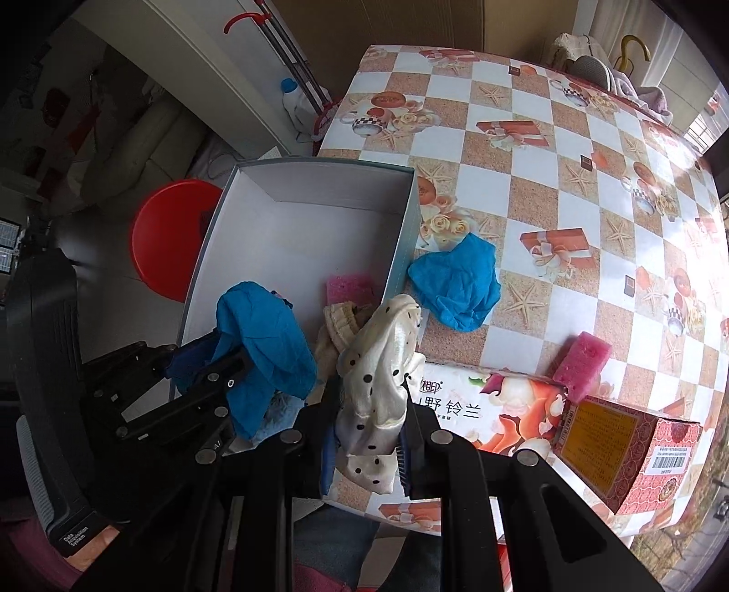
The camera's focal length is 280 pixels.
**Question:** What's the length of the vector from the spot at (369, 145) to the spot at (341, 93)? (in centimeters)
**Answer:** Straight line: 70.3cm.

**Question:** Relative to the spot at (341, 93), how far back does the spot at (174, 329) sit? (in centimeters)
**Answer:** 32.8cm.

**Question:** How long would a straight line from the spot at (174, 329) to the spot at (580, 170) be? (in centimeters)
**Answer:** Roughly 148.8cm in a straight line.

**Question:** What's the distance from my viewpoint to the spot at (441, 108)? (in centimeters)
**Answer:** Around 31.8cm.

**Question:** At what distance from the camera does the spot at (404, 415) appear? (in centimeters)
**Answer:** 9.2cm.

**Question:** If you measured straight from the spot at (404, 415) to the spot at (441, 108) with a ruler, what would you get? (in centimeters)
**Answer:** Straight line: 41.0cm.

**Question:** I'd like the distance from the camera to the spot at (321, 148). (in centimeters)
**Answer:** Roughly 35.3cm from the viewpoint.

